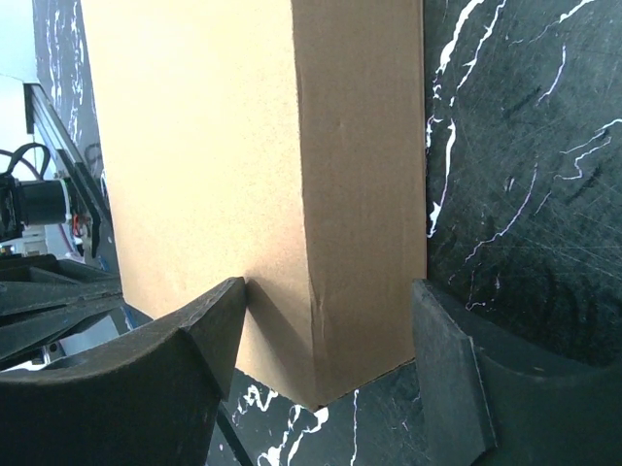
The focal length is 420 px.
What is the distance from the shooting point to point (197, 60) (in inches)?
6.19

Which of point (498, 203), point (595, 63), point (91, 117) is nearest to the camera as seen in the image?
point (595, 63)

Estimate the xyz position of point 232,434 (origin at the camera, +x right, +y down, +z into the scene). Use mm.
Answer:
(-61, 159, 335)

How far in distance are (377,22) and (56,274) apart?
0.26m

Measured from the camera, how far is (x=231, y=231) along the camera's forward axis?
0.506 feet

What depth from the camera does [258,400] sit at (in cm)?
29.0

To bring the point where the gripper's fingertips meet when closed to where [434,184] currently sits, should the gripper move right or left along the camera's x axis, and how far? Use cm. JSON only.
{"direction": "right", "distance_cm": 4.1}

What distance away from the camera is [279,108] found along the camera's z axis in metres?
0.12

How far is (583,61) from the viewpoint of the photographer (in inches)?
4.37

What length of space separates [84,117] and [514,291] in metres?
0.56

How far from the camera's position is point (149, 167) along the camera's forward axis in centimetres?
20.6

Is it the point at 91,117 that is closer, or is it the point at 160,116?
the point at 160,116

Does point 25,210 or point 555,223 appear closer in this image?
point 555,223

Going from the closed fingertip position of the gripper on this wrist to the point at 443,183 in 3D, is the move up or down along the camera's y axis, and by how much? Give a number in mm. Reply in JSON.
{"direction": "up", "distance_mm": 38}

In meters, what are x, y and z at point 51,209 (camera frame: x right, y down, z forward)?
(-0.347, -0.032, 0.597)

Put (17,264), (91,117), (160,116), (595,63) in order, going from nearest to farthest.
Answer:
(595,63), (160,116), (17,264), (91,117)

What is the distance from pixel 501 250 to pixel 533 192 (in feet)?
0.07

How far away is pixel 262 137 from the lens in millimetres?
132

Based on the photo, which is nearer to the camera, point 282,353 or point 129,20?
point 282,353

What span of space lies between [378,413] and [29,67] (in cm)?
84.1

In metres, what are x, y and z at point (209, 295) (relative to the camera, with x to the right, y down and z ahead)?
(-0.029, 0.018, 0.125)

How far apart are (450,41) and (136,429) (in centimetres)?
14.4

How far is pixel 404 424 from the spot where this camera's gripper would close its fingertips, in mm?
84

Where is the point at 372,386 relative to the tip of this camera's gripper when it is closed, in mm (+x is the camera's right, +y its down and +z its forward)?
(24, 54, 48)

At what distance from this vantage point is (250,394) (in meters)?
0.30

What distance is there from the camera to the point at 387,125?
0.14 meters

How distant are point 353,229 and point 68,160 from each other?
620 mm
